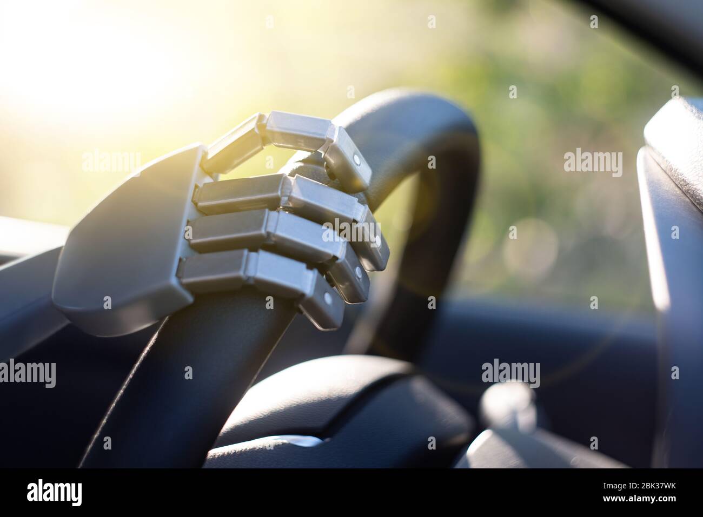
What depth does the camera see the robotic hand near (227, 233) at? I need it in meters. around 0.329 meters
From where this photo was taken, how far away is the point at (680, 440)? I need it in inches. around 13.1 inches
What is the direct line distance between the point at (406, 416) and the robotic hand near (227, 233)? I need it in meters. around 0.122 meters
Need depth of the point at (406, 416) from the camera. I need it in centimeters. around 40.5 centimeters
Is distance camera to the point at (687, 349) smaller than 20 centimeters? no
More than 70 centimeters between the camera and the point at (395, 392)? no
